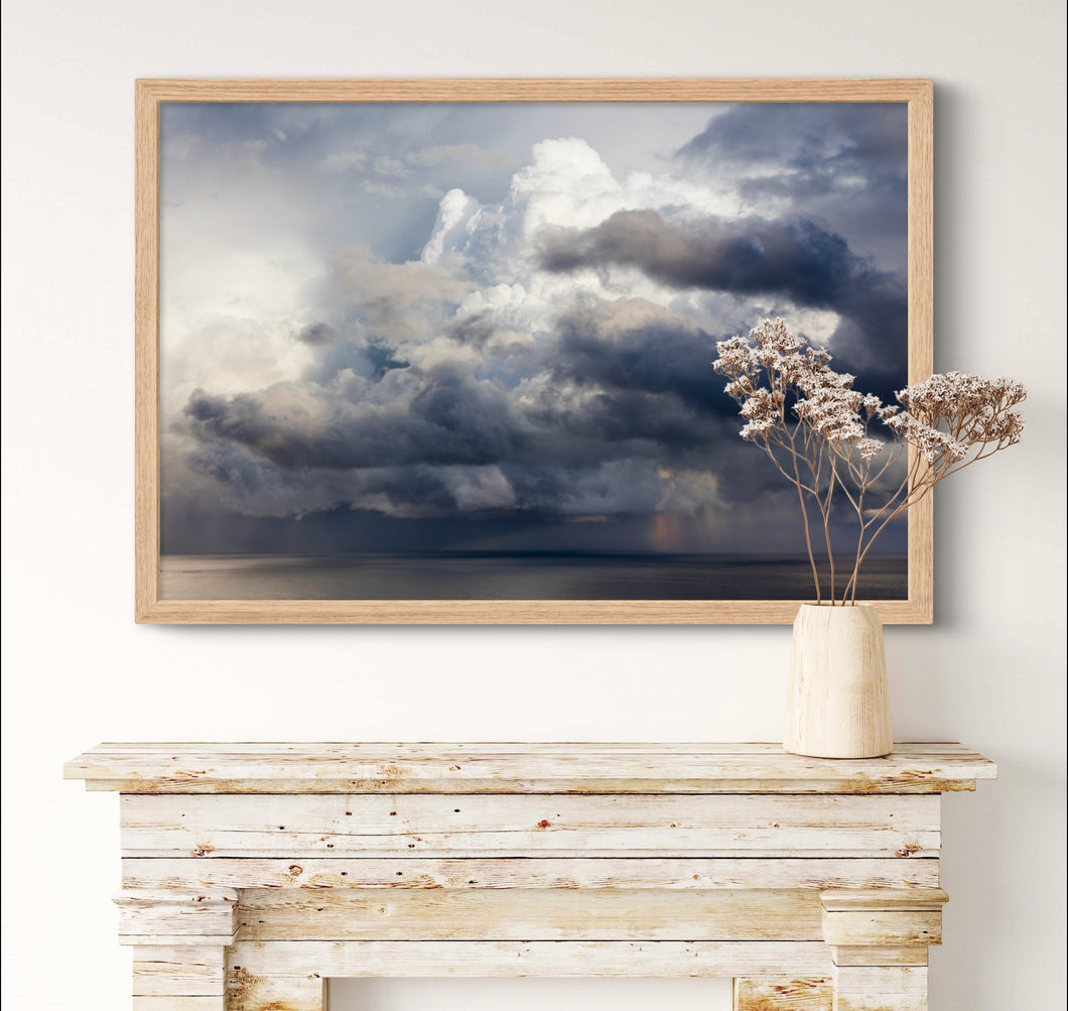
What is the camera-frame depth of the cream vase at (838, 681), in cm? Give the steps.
Edge pixels: (838, 605), (838, 758)
Real span across the view ≈ 21.8 cm
Span in pixels = 758 - 605 = 153 px
Focal length ≈ 880 px
Depth = focal length × real span / span in pixels = 880 × 21.8 / 153 = 125.4 cm
